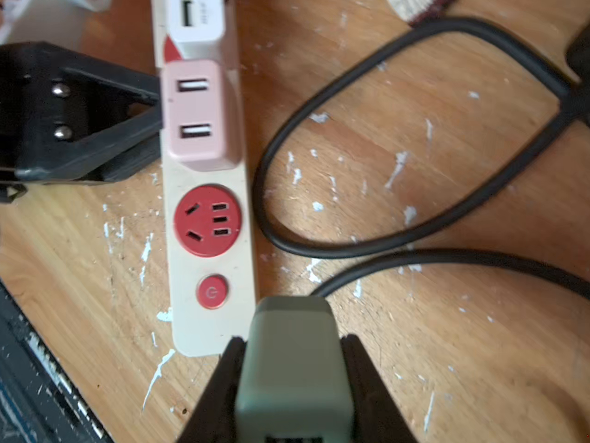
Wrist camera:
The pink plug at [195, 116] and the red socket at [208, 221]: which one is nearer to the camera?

pink plug

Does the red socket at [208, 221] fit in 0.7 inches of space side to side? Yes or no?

No.

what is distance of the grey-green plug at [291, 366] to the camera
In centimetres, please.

7.2

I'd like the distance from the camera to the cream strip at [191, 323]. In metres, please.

0.171

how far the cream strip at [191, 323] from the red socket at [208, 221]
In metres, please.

0.054

